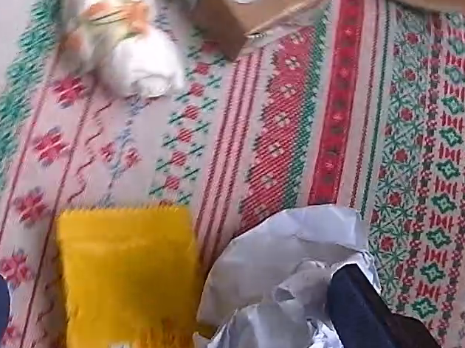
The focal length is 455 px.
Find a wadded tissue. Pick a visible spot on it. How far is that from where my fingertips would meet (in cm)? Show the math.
Where the fingertips would meet: pixel (169, 273), depth ≈ 13.1 cm
Wadded tissue: pixel (122, 29), depth ≈ 17.7 cm
Forward = object depth - fingertip depth = 17.7 - 13.1 = 4.6 cm
Right of the fingertips ≈ -1.9 cm
Down from the fingertips ≈ -8.5 cm
Distance = √(forward² + right² + down²) = √(4.6² + (-1.9)² + (-8.5)²) = 9.8 cm
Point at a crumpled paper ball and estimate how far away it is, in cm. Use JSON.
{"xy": [282, 316], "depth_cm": 12.1}
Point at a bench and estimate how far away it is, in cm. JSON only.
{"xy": [436, 125], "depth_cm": 20.8}
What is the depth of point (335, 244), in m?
0.167
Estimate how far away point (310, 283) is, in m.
0.123
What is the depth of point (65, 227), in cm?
16.3
